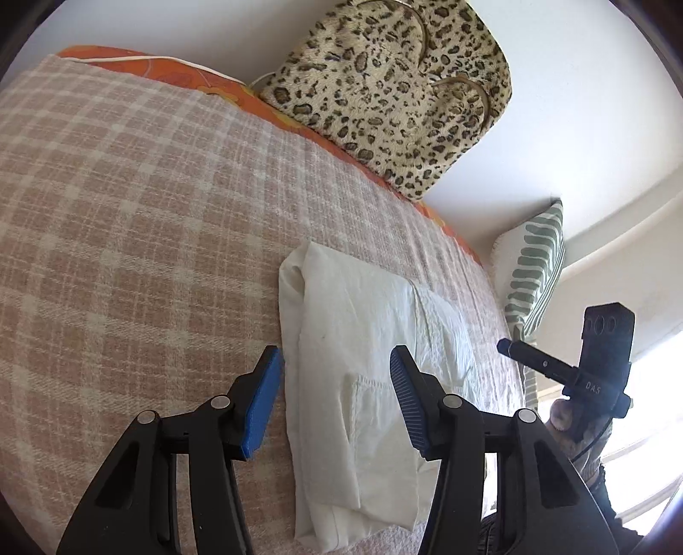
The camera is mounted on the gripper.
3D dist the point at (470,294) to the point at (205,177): 52.2 centimeters
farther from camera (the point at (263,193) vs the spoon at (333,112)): not found
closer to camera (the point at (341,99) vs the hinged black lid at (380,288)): not in the image
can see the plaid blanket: yes
